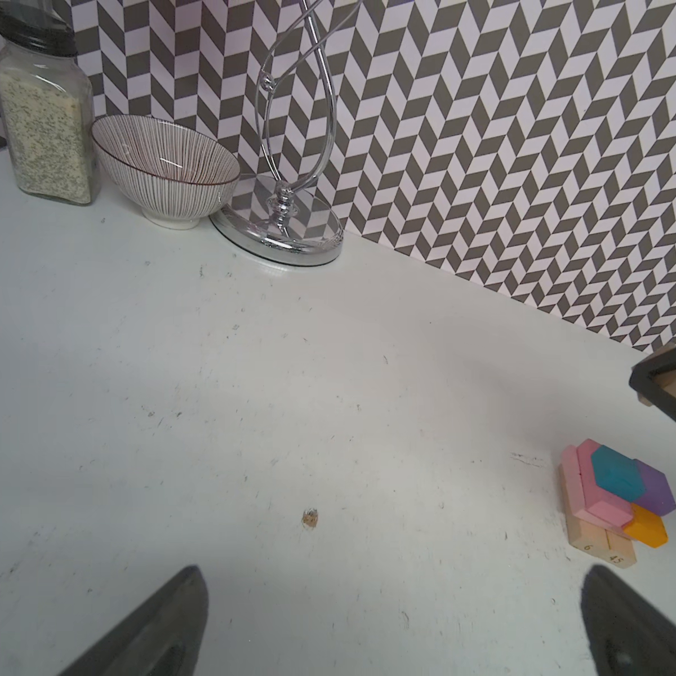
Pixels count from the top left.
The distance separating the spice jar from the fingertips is 38.5 cm.
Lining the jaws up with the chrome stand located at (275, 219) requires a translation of 11.1 cm left and 3.9 cm up.
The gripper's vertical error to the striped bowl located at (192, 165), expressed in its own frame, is 8.7 cm up.
